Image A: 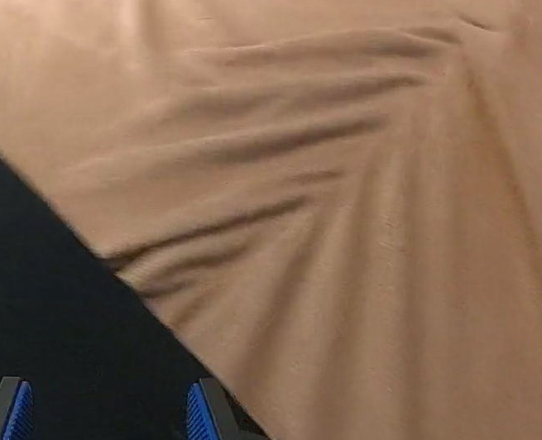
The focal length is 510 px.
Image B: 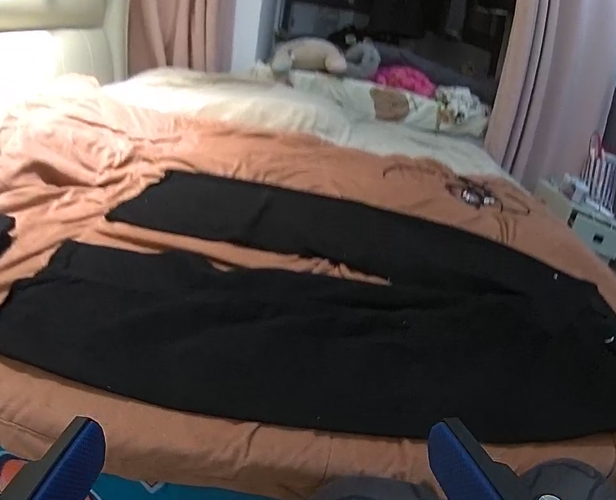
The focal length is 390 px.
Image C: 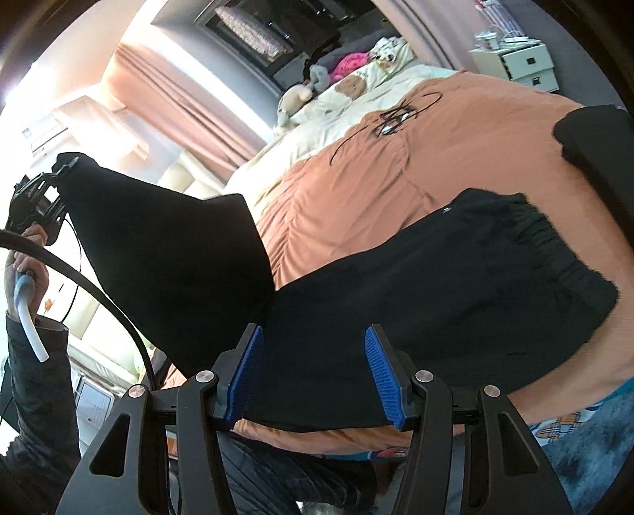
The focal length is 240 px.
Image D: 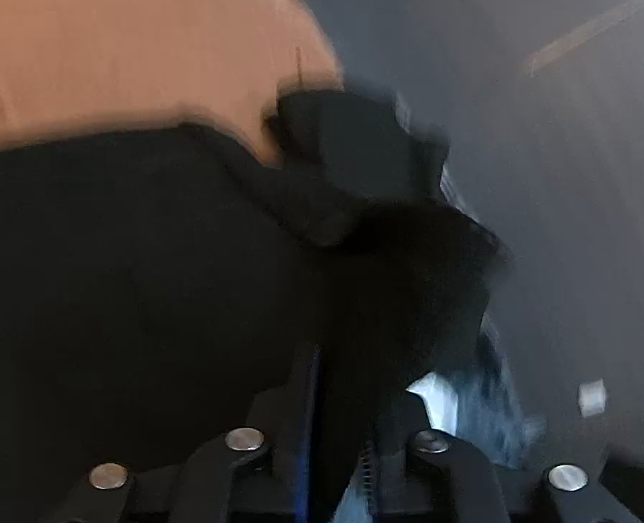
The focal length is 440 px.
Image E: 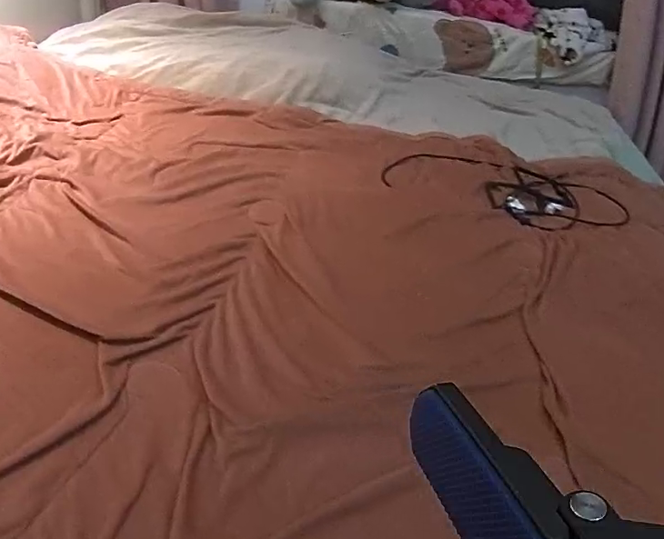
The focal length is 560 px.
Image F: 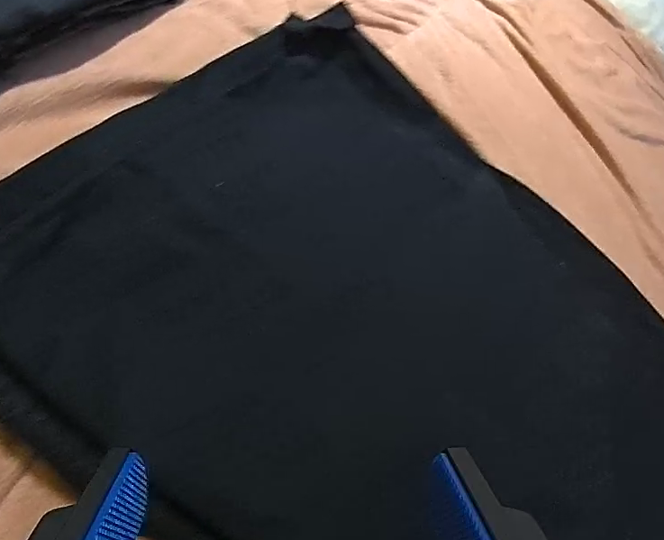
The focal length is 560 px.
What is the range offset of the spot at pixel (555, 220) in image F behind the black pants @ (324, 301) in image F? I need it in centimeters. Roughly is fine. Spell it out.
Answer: twelve centimetres
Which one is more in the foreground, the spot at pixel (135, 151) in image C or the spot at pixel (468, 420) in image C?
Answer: the spot at pixel (468, 420) in image C
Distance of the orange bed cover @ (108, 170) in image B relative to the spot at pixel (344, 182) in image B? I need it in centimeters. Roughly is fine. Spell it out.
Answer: forty-nine centimetres
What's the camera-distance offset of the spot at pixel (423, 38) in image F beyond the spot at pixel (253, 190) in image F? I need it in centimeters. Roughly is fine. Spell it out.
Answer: nineteen centimetres
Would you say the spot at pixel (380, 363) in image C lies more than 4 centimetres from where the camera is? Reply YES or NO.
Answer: YES
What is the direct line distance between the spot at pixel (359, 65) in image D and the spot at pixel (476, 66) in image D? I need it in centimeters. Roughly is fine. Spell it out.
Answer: thirty-eight centimetres
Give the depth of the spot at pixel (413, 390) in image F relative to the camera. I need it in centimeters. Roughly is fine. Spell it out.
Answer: nineteen centimetres
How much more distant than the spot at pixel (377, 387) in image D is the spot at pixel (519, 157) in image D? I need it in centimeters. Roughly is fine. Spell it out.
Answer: one hundred five centimetres
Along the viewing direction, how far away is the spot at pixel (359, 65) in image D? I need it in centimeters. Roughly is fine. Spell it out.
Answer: one hundred thirty centimetres
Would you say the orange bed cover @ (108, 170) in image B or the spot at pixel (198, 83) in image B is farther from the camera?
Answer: the spot at pixel (198, 83) in image B
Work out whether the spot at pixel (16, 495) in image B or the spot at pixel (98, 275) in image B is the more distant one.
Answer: the spot at pixel (98, 275) in image B
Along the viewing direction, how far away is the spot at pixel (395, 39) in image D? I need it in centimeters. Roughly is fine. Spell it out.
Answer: one hundred twenty-one centimetres
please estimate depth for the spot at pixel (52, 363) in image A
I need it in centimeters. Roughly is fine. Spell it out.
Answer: sixteen centimetres
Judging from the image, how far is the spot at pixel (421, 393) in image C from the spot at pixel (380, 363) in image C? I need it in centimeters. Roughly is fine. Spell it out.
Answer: two centimetres
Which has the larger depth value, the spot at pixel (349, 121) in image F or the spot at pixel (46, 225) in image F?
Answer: the spot at pixel (349, 121) in image F
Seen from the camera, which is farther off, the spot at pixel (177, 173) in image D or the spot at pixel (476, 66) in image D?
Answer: the spot at pixel (476, 66) in image D
